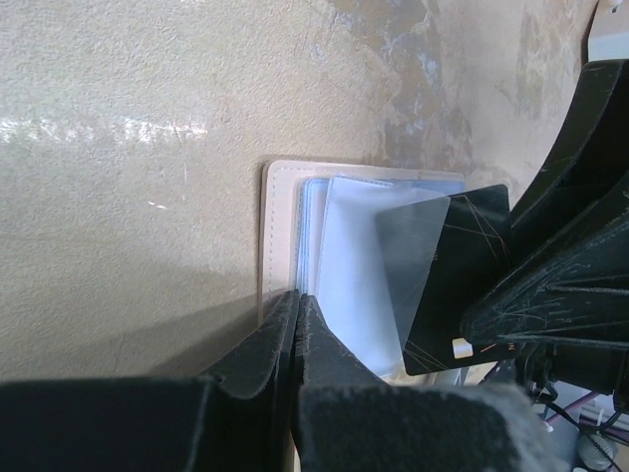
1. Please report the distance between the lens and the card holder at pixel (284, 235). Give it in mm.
146 millimetres
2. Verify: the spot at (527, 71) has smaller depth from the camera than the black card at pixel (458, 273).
no
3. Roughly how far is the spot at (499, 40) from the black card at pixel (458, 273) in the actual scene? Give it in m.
0.198 metres
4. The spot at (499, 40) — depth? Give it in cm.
27.2 centimetres
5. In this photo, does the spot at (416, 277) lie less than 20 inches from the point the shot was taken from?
yes
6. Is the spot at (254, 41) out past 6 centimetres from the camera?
yes
